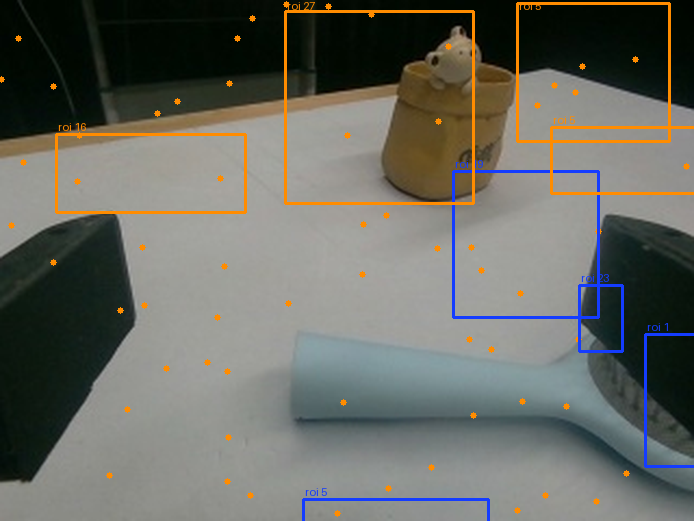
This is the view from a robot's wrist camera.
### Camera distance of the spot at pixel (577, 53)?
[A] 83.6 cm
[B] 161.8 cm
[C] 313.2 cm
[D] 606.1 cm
A

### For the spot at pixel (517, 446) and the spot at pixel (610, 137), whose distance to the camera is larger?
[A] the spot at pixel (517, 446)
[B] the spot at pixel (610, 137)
B

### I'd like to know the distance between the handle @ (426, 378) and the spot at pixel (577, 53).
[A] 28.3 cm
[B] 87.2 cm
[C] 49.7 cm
B

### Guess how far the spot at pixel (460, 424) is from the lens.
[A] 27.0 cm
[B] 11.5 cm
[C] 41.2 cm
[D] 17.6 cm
D

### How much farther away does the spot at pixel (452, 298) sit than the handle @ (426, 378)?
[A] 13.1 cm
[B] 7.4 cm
B

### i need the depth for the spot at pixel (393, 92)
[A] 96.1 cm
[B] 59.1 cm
B

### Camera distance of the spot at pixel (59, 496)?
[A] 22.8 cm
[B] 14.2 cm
B

